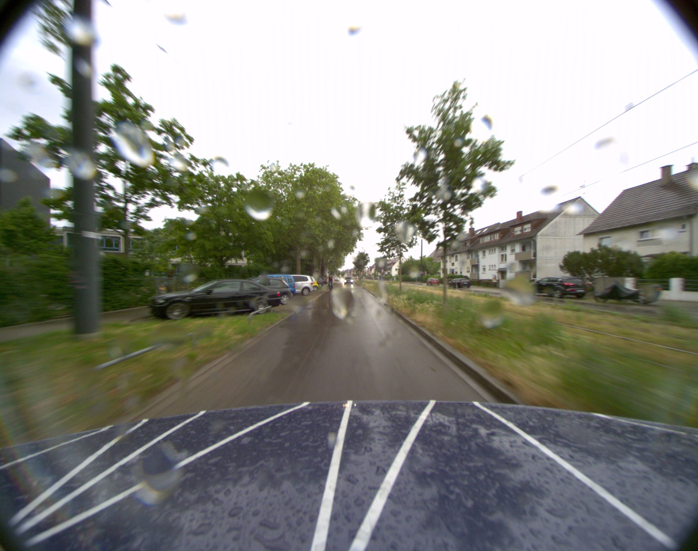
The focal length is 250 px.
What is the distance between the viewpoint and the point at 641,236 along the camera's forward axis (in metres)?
21.3

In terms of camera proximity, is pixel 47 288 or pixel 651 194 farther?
pixel 651 194

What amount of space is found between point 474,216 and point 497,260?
4011 centimetres

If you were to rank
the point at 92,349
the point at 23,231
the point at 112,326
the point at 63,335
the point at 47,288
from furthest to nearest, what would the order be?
the point at 23,231 > the point at 47,288 > the point at 112,326 > the point at 63,335 > the point at 92,349

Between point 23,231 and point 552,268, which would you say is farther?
point 552,268

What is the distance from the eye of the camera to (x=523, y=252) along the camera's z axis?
112 feet

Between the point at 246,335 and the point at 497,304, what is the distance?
1245 centimetres

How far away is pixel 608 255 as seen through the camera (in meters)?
19.1

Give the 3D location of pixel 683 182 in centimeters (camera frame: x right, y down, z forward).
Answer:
(2822, -807, 2073)

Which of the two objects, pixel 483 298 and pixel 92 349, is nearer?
pixel 92 349

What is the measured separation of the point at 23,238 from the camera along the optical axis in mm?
14969

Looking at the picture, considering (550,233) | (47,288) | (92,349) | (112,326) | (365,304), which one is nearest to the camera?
(92,349)

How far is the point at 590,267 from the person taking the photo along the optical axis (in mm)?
19817

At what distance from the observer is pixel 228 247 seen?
16957mm

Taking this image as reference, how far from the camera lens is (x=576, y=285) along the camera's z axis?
17717mm

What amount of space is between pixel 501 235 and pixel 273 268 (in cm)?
3667

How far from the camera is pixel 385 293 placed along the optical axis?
14838 millimetres

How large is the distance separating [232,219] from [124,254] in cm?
684

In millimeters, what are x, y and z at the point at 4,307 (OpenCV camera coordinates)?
(-9224, 781, 6532)

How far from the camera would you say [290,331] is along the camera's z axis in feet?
25.2

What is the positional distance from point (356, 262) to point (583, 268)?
129 ft

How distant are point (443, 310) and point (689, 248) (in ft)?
80.8

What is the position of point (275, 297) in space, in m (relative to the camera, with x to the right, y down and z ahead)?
(-3.15, 0.79, 10.25)
